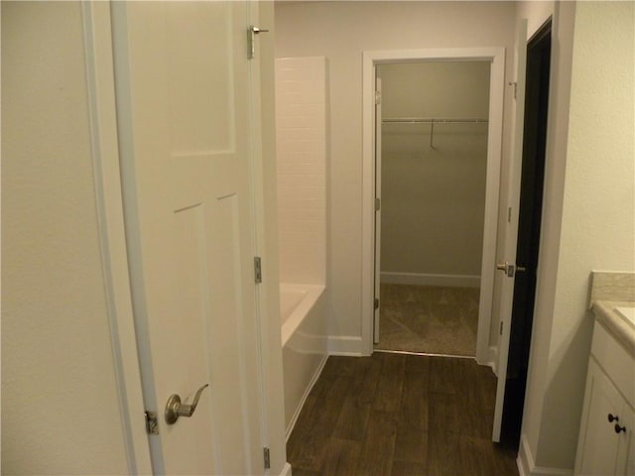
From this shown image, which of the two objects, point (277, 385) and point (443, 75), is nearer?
point (277, 385)

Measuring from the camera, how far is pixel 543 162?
106 inches

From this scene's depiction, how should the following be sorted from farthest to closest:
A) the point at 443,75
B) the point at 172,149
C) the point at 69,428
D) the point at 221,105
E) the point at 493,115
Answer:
the point at 443,75
the point at 493,115
the point at 221,105
the point at 172,149
the point at 69,428

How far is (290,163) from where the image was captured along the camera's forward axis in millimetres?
3221

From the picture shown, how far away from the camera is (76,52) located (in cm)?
74

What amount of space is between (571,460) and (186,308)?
177 centimetres

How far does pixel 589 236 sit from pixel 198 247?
1408 mm

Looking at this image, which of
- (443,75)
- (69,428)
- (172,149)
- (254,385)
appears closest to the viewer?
(69,428)

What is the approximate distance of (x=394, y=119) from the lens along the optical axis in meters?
4.70

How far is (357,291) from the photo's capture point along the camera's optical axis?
11.0 feet

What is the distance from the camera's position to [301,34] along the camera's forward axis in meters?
3.10

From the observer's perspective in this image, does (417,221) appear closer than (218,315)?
No

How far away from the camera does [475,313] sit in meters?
4.18

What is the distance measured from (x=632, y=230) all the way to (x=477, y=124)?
10.2ft

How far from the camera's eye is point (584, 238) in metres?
1.72

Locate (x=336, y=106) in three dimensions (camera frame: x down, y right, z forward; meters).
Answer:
(-0.88, 0.13, 3.13)

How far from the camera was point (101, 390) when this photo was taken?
0.83 metres

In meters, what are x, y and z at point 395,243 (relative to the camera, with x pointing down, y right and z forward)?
(0.06, 0.84, 5.01)

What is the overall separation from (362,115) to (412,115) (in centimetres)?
176

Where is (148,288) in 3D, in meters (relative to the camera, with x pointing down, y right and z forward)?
(0.10, -0.33, 0.90)

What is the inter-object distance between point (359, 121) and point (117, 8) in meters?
2.42

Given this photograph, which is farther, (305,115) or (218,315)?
(305,115)

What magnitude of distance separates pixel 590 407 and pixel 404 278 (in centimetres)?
332
